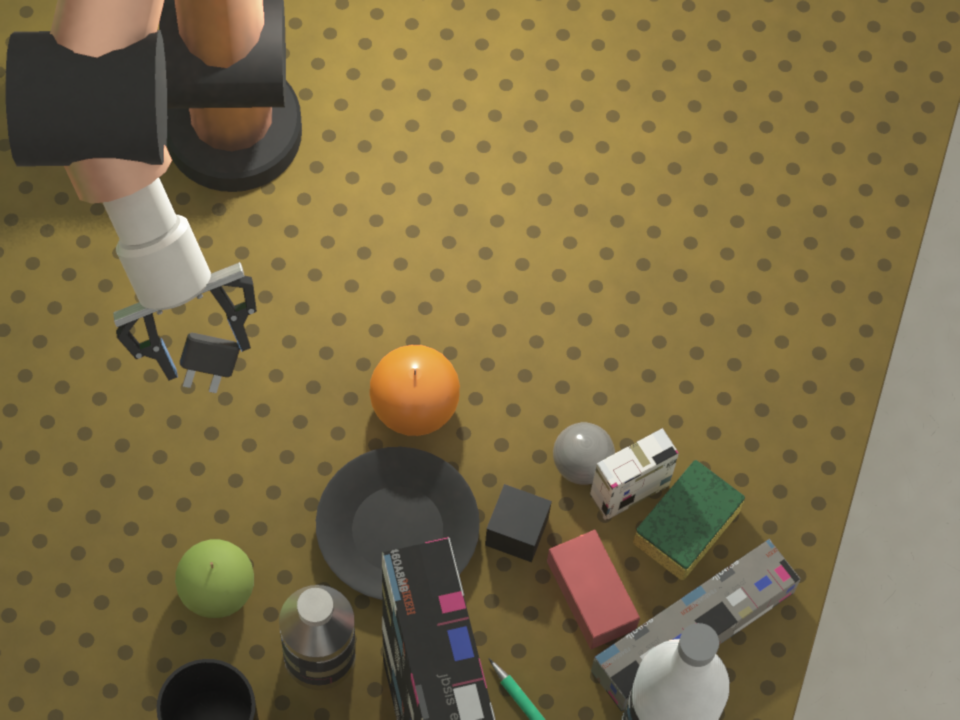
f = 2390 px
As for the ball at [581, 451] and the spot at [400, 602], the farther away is the ball at [581, 451].
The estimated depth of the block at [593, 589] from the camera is 2.13 m.
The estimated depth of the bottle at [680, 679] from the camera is 1.89 m.
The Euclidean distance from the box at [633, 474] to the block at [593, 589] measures 0.11 m.
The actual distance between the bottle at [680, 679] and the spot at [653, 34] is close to 0.78 m.
